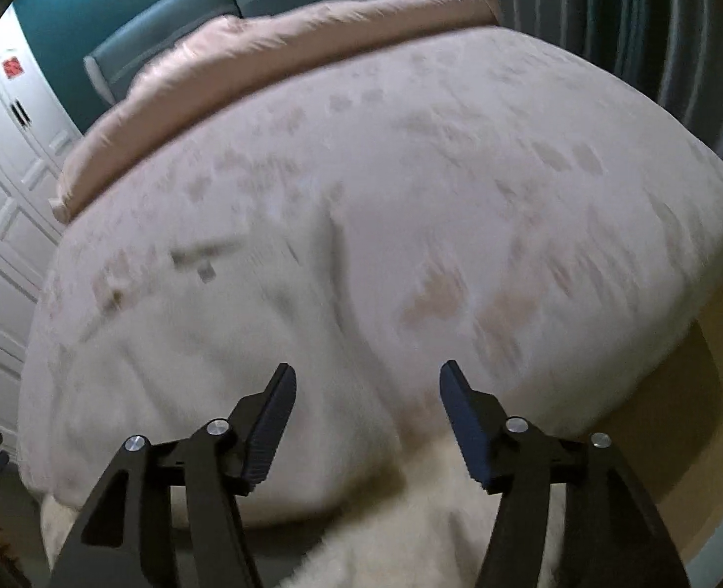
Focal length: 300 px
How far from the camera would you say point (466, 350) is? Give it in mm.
212
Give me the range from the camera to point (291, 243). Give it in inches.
12
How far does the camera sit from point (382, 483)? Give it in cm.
18
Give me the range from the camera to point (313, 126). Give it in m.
0.45
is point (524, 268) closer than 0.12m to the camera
no
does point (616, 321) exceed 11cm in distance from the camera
yes
